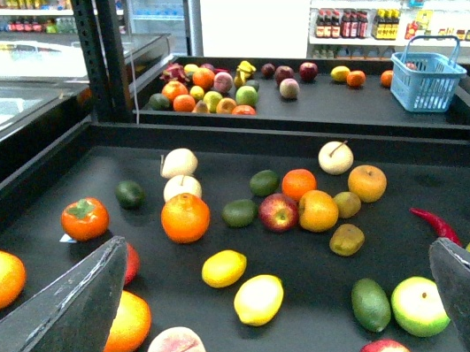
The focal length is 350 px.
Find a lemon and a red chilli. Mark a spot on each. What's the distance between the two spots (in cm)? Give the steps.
Lemon: at (224, 268), depth ~ 59.9 cm
Red chilli: at (444, 231), depth ~ 70.5 cm
Gap across the image ~ 43.9 cm
Depth gap = 70.5 - 59.9 = 10.6 cm
Distance = sqrt(gap across the image**2 + depth gap**2) = sqrt(43.9**2 + 10.6**2) = 45.2 cm
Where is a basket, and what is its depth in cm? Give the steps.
Location: (425, 89)
Edges: (393, 73), (466, 73)
Span in pixels = 466 - 393 = 73 px
Physical span ~ 28.0 cm
Distance = focal length * physical span / span in pixels = 350 * 28.0 / 73 = 134.2 cm
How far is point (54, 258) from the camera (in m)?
0.671
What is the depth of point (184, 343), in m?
0.456
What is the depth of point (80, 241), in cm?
71.0
